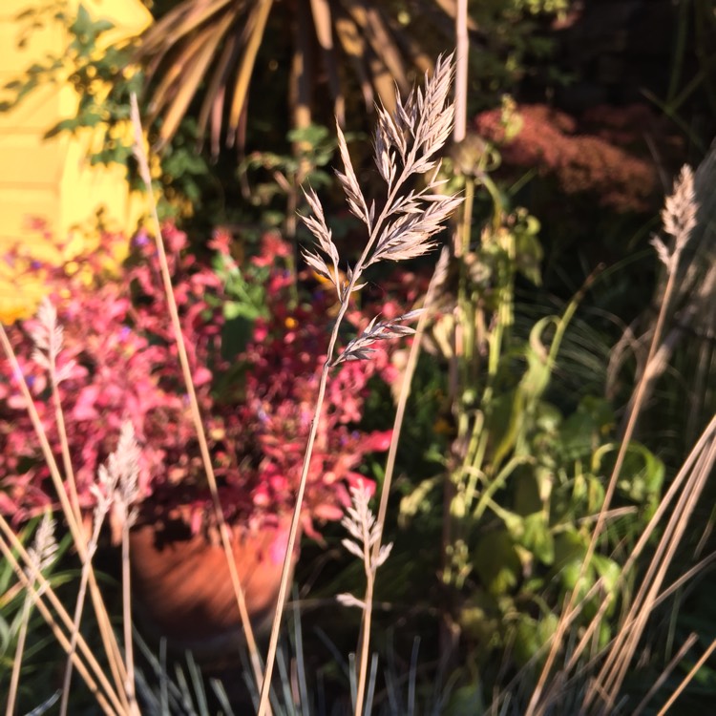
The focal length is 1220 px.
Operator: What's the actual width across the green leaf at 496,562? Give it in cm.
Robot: 6.1
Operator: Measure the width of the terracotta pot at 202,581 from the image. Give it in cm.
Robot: 25.4
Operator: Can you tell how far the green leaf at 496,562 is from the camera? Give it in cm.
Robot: 164.9
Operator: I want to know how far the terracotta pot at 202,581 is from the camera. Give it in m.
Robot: 1.889
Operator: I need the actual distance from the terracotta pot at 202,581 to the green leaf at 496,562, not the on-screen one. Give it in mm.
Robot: 494
